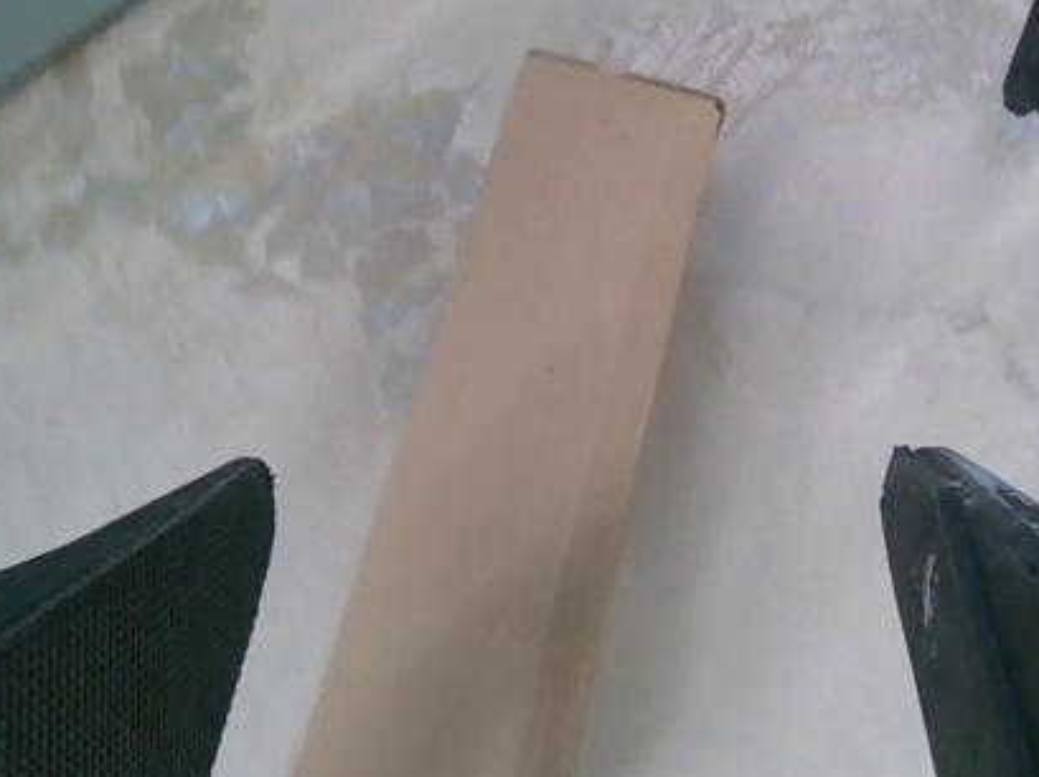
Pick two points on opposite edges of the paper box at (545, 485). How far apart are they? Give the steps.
Real size ≈ 4.9 cm
Endpoints: (401, 447), (632, 508)
Apparent size = √((632 − 401)² + (508 − 447)²) = 239 px
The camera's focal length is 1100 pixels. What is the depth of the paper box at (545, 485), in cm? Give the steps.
Distance = focal length × real size ÷ apparent size = 1100 × 4.9 ÷ 239 = 22.6 cm
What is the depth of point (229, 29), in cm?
38.0
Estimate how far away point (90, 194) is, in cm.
35.3
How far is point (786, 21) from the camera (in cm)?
39.0
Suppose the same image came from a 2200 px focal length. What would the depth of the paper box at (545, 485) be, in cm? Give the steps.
Distance = focal length × real size ÷ apparent size = 2200 × 4.9 ÷ 239 = 45.1 cm
